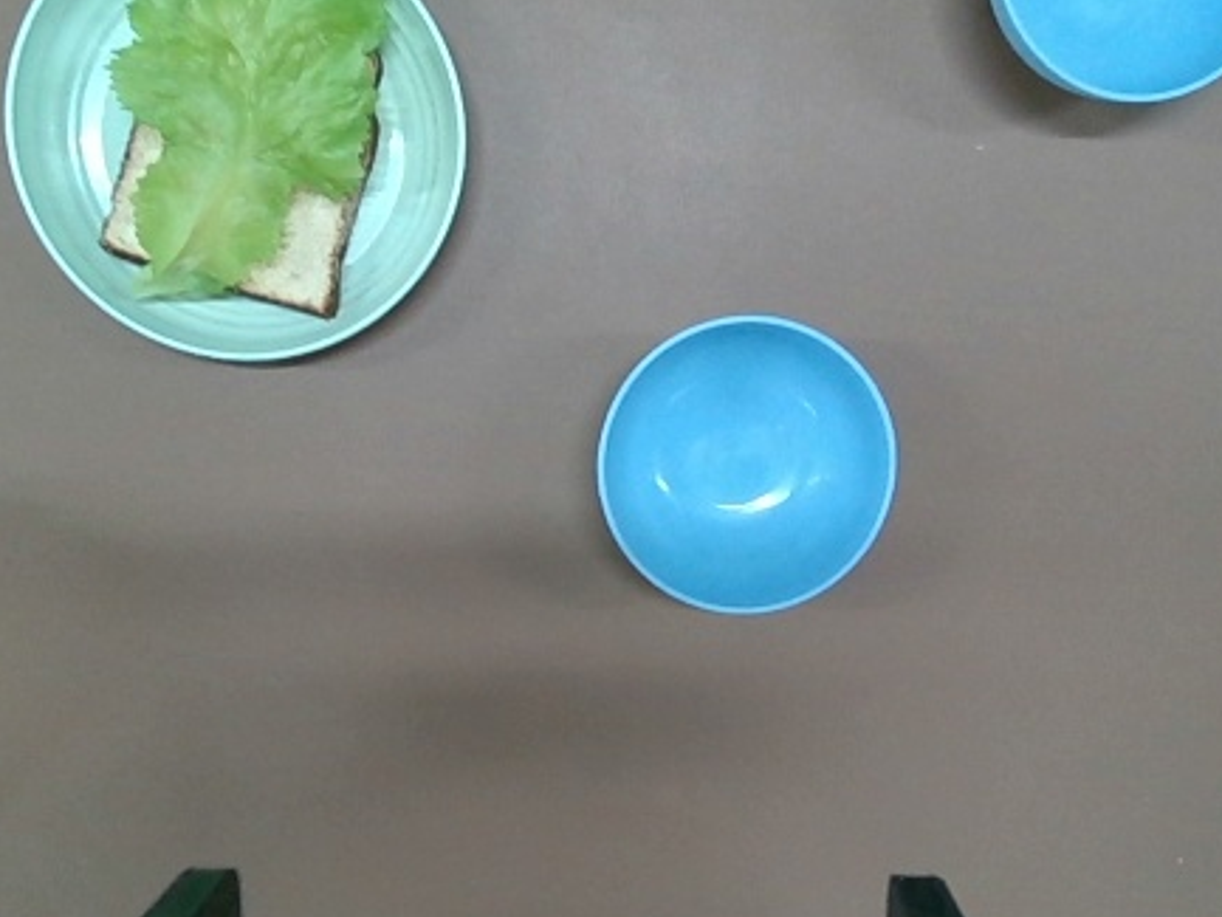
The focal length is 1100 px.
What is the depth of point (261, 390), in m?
0.524
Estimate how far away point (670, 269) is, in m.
0.527
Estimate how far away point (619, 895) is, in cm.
57.5
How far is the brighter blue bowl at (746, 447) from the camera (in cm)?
49.6
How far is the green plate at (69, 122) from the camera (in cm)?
47.9
